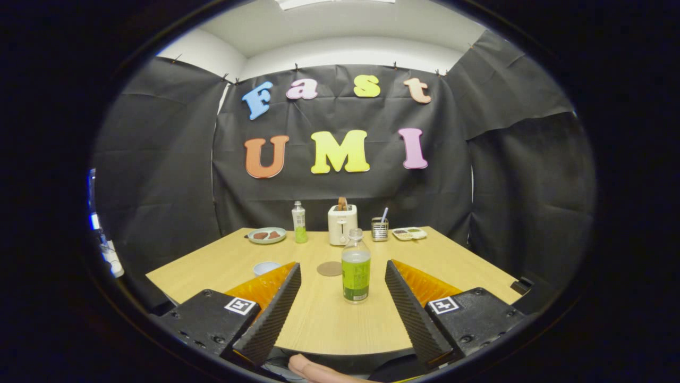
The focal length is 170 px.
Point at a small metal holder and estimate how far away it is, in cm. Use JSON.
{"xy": [379, 229], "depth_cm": 71.9}
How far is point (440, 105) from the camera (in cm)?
92.0
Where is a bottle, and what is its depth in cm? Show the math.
Pixel: (356, 266)
Opposite edges: (341, 264), (370, 264)
Span in the image = 370 − 341 = 29 px
Real span ≈ 5.5 cm
Depth = focal length × real span / span in the image = 170 × 5.5 / 29 = 32.2 cm
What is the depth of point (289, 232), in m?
0.898
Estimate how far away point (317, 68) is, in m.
0.981
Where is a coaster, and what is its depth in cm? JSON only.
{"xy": [330, 268], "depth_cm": 48.5}
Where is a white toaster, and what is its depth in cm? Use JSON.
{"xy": [342, 224], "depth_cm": 67.9}
